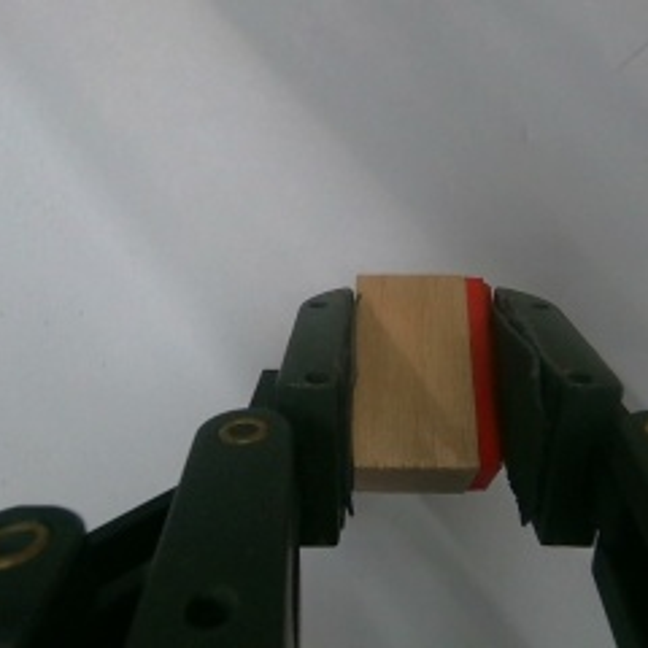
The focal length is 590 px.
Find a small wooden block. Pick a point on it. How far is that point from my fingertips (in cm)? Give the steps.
Where the fingertips would meet: at (423, 357), depth ≈ 11.2 cm
Small wooden block: at (419, 387), depth ≈ 8.2 cm
Ahead = object depth - fingertip depth = 8.2 - 11.2 = -3.0 cm
Right of the fingertips ≈ -0.3 cm
Down from the fingertips ≈ 0.2 cm
Distance = √(ahead² + right² + down²) = √((-3.0)² + (-0.3)² + 0.2²) = 3.0 cm
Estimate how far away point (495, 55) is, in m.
0.144
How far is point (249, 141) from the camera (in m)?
0.142
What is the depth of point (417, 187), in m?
0.137
